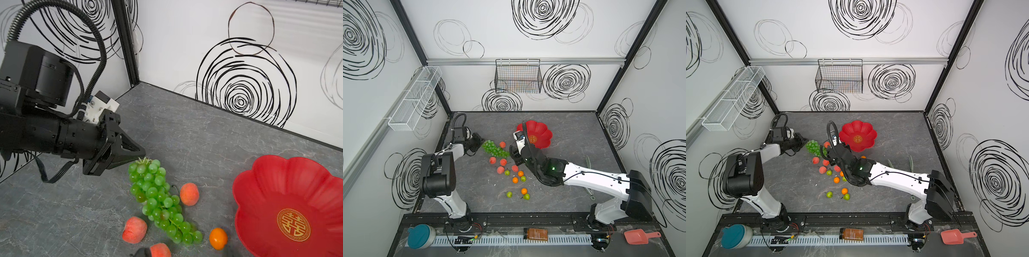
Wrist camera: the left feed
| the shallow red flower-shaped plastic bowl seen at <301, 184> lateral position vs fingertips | right 0.254 m |
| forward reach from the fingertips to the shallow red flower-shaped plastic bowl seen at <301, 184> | 0.265 m |
